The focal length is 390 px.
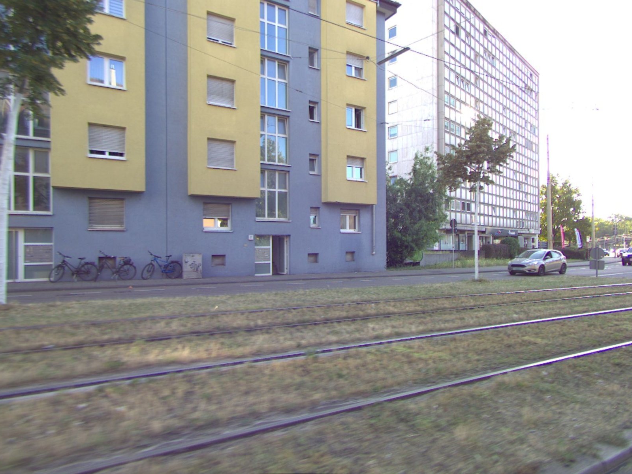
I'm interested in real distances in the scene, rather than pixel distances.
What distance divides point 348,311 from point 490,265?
24.6 meters

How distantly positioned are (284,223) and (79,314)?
13.3 metres

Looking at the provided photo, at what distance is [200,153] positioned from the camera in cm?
1734

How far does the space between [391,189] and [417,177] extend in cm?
300

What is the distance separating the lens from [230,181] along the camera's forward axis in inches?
710

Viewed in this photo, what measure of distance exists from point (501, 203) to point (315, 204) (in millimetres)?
47073

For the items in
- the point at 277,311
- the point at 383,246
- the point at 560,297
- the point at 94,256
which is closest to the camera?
the point at 277,311

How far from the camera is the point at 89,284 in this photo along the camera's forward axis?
14.5 meters

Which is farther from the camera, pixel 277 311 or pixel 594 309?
pixel 594 309

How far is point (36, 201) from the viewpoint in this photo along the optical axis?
1477 cm

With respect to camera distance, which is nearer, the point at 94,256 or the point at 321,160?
the point at 94,256

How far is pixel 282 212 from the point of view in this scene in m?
20.9

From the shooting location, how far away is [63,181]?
1457 cm

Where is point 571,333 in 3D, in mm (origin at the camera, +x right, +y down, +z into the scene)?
(3871, 1405, 6035)

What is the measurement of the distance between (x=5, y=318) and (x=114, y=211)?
10.1m

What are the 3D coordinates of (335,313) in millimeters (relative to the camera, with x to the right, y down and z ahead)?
(376, 1405, 7425)

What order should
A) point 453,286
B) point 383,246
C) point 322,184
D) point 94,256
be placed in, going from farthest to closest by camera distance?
point 383,246 → point 322,184 → point 94,256 → point 453,286

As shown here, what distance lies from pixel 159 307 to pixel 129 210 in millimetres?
9694

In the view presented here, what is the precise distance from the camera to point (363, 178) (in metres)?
22.3

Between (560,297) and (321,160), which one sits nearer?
(560,297)

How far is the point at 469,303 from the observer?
8881 mm

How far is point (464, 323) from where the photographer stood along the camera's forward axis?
6.56 metres

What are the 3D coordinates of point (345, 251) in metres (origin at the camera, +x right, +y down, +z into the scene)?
(1.70, 0.78, 22.54)
